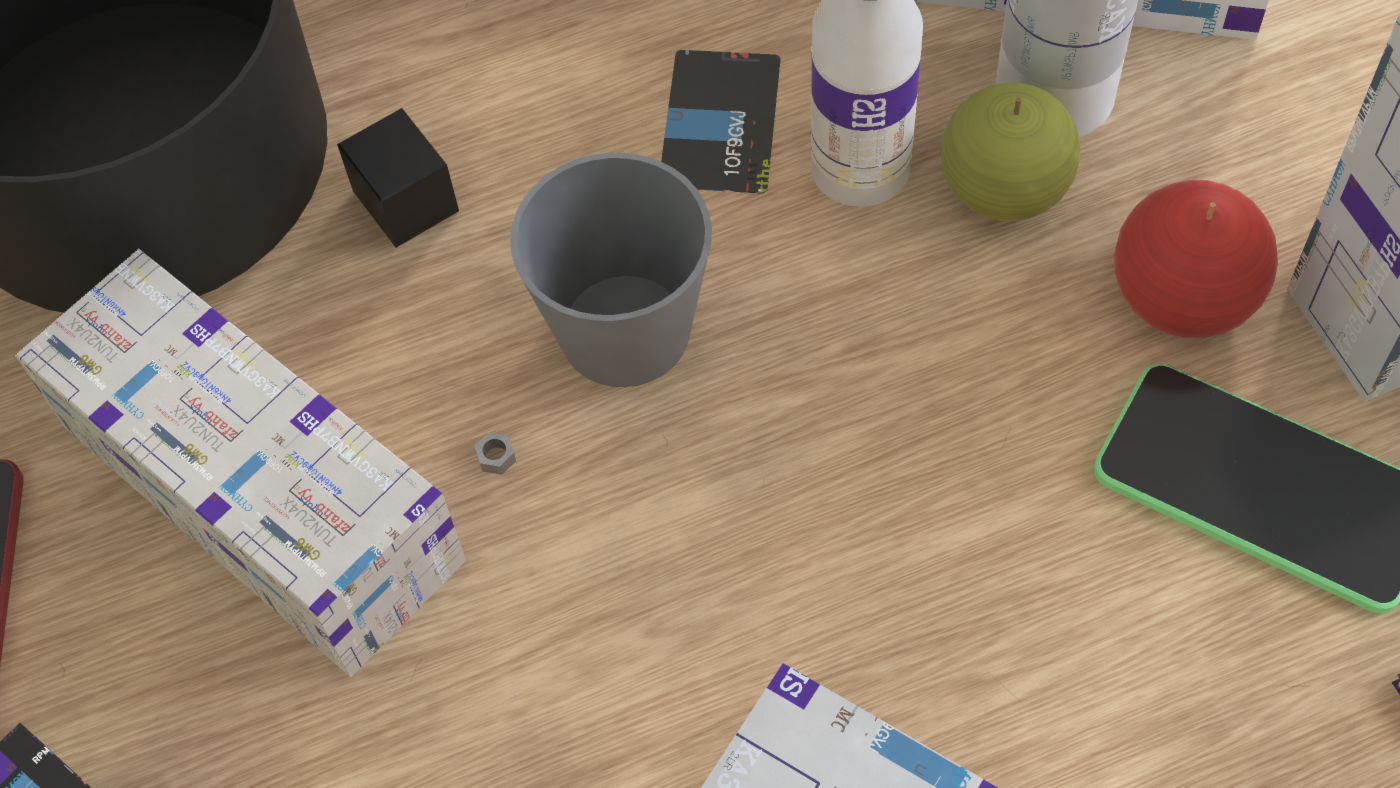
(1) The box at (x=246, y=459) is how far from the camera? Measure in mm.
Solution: Approx. 825 mm
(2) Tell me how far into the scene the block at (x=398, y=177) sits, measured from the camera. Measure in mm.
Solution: Approx. 927 mm
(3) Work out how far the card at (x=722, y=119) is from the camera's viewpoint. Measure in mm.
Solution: Approx. 985 mm
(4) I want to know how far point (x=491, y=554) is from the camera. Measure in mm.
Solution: Approx. 874 mm
